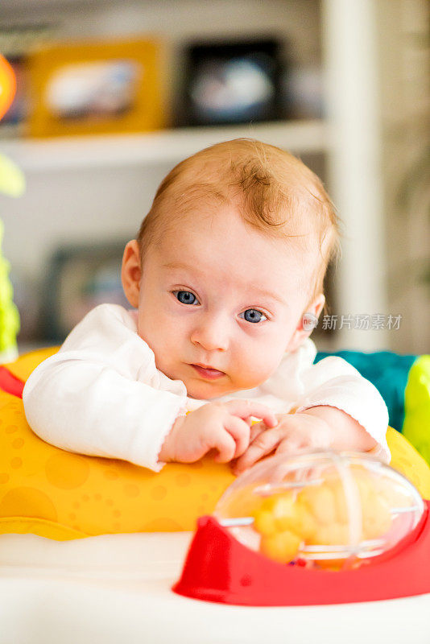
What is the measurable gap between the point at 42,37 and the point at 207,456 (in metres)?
2.32

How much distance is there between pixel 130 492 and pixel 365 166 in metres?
1.88

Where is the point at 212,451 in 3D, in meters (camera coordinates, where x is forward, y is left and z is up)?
(0.60, 0.00, -0.10)

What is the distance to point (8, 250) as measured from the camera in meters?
2.71

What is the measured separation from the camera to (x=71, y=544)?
1.85 ft

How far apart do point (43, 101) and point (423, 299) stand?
1.41 m

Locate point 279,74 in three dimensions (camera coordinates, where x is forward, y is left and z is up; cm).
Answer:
(236, -21, 79)

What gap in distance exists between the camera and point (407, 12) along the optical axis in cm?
233

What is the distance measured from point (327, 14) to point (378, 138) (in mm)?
400

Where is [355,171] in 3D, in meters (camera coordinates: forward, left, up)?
(2.26, -0.43, 0.46)

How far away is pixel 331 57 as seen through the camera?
219 centimetres

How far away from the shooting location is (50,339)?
260 centimetres

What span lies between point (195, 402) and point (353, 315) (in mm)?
1540

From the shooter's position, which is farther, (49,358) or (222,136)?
(222,136)

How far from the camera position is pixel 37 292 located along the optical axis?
2.60 metres

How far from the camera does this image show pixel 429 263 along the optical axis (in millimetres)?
2330

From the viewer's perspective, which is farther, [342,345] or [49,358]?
[342,345]

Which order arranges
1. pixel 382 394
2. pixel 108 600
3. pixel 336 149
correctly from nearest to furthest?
pixel 108 600, pixel 382 394, pixel 336 149

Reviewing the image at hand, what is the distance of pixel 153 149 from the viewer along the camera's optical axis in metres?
2.36

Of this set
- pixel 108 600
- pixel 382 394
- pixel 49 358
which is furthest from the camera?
pixel 382 394

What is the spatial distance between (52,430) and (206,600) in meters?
0.22

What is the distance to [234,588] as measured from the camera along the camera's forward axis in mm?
433

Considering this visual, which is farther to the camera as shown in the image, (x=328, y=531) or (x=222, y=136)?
(x=222, y=136)
